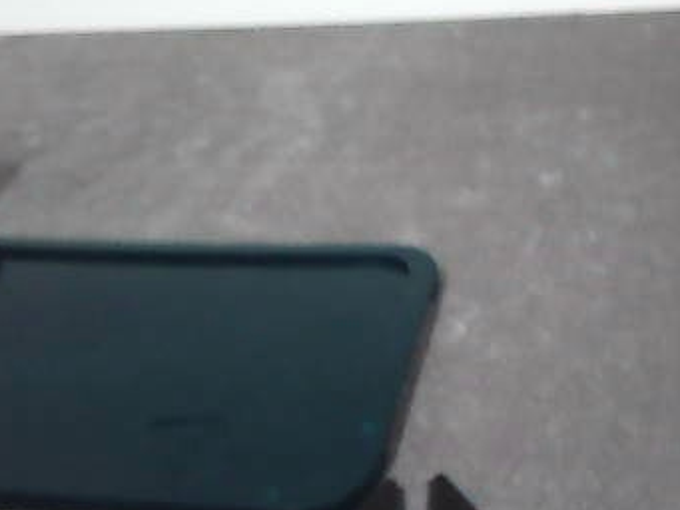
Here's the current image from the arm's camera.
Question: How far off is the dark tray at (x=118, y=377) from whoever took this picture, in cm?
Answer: Roughly 36.1 cm.

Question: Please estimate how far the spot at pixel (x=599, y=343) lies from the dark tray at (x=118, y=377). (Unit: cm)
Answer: Roughly 18.9 cm.

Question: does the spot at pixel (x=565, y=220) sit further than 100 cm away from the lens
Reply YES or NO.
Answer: NO.

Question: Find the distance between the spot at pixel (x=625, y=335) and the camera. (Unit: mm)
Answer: Roughly 343 mm.

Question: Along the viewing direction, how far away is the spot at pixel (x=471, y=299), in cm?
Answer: Roughly 37.8 cm.

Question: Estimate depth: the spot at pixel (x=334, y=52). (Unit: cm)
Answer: Roughly 68.1 cm.

